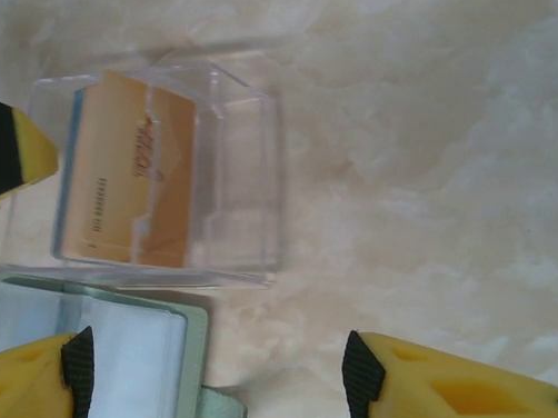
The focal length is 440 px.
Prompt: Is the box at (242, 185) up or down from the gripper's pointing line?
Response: Down.

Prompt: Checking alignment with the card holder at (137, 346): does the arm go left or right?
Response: Left.

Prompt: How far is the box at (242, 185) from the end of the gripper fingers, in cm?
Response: 15.9cm.

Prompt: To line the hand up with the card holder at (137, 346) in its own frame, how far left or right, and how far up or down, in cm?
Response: 4.2cm left, then 10.6cm down.

